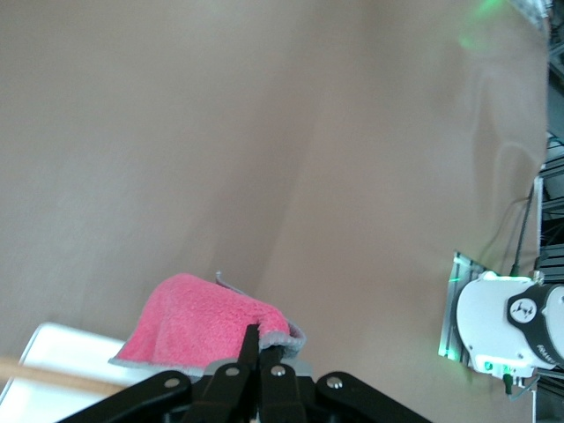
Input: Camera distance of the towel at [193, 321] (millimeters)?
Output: 180
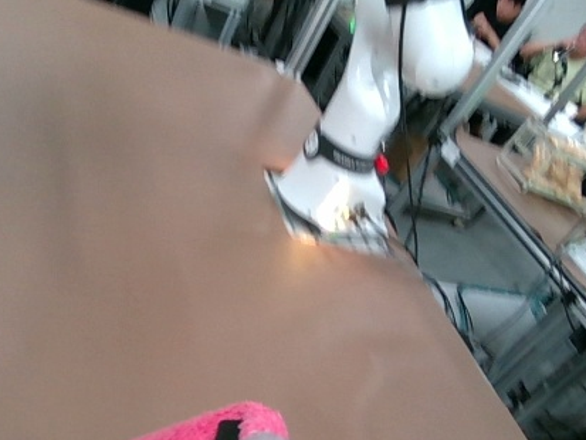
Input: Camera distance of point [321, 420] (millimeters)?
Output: 642
